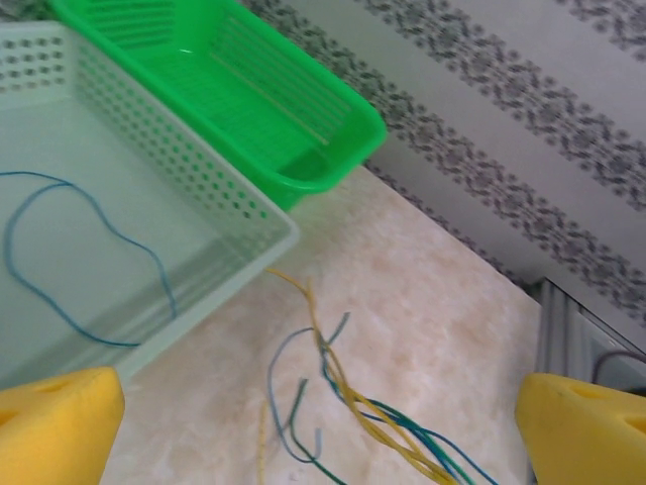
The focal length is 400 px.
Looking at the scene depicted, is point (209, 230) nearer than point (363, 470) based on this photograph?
No

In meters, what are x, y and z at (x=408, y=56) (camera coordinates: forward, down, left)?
(0.598, -0.287, -0.140)

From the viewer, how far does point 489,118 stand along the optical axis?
1.932 feet

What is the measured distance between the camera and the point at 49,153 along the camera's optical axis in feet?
1.301

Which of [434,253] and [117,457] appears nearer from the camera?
[117,457]

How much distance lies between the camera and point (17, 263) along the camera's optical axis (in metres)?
0.321

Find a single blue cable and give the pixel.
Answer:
(132,241)

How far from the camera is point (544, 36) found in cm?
50.8

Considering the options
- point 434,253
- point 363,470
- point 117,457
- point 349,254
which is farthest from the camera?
point 434,253

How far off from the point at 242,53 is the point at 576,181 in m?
0.530

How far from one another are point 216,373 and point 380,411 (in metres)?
0.158

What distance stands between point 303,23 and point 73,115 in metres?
0.393

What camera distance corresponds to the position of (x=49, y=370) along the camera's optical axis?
0.937 ft

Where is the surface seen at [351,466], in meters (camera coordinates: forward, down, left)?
(0.340, 0.190, -0.031)

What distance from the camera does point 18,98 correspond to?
1.356ft

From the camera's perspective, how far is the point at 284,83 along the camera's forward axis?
0.588m

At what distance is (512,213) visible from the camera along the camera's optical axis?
0.643 meters
